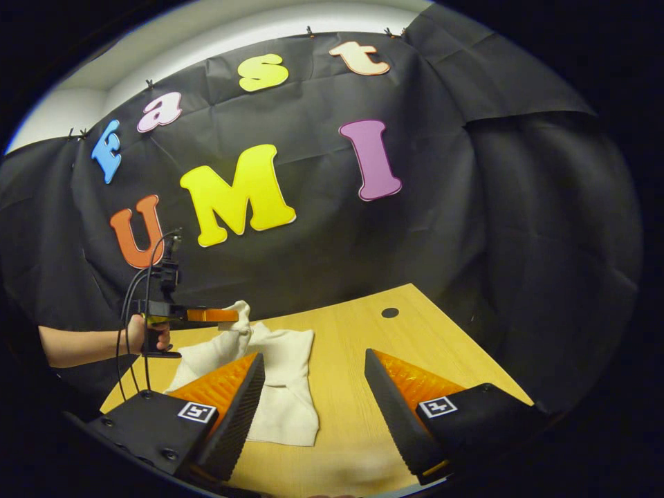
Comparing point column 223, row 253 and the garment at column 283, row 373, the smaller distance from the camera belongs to the garment at column 283, row 373.
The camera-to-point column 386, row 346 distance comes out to 19.8 inches.
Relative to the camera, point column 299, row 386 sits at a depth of 15.8 inches.
